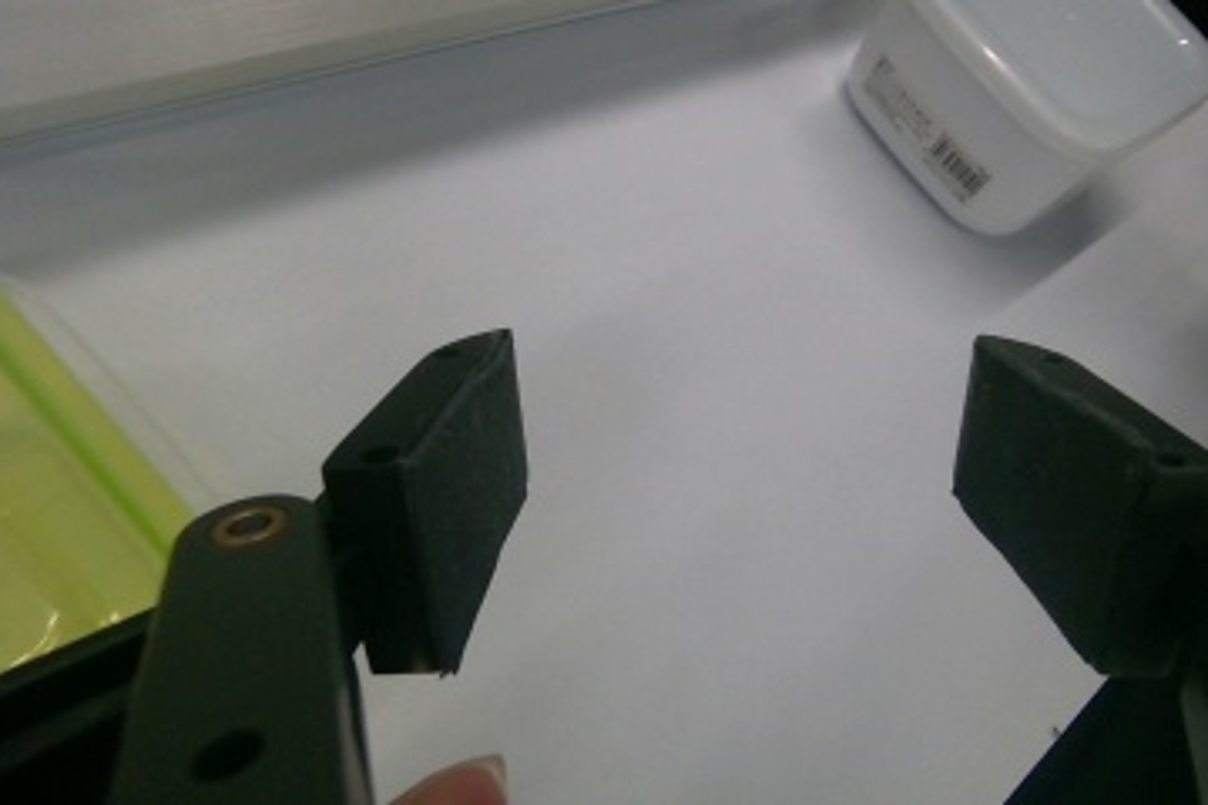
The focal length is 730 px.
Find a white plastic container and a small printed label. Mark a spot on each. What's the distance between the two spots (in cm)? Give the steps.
White plastic container: pixel (1011, 92), depth ≈ 25.4 cm
Small printed label: pixel (964, 176), depth ≈ 28.4 cm
Difference across the image ≈ 2.1 cm
Depth difference = 28.4 - 25.4 = 3.0 cm
Total distance = √(difference across the image² + depth difference²) = √(2.1² + 3.0²) = 3.7 cm
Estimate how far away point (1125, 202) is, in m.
0.355
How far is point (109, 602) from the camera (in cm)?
16.6
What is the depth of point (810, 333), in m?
0.263
